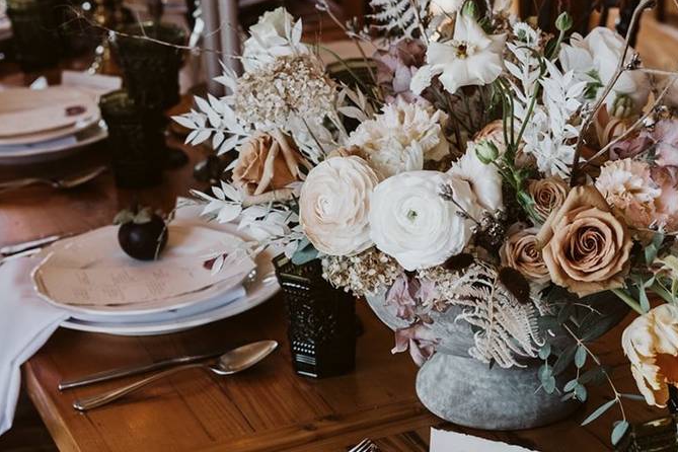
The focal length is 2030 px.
**How far away from the viewer does the white cloth napkin near [2, 340] sit?
A. 2.16m
B. 4.65m
C. 1.00m**
A. 2.16m

**How far away from the viewer does the stacked plate near [154, 286] sit?
A. 2.22m
B. 3.95m
C. 7.01m
D. 1.25m**
A. 2.22m

**How far away from the viewer does point [496, 165] sit?
A. 1.82m
B. 3.45m**
A. 1.82m

**How far away from the viewer does the white dinner plate near [168, 264] sit?
A. 1.29m
B. 2.28m
C. 0.73m
D. 0.41m**
B. 2.28m

**How far away from the viewer does the stone urn vase near [493, 383] sit?
A. 0.52m
B. 1.95m
C. 1.25m
D. 0.81m**
B. 1.95m

**How far away from the viewer does point [417, 296] sit?
A. 1.84m
B. 0.36m
C. 1.07m
D. 0.62m**
A. 1.84m

**How far apart, point to point, are the white dinner plate near [168, 264] and the stacked plate near [154, 286]?
A. 0.06m
B. 0.03m
C. 0.02m
D. 0.12m**
A. 0.06m

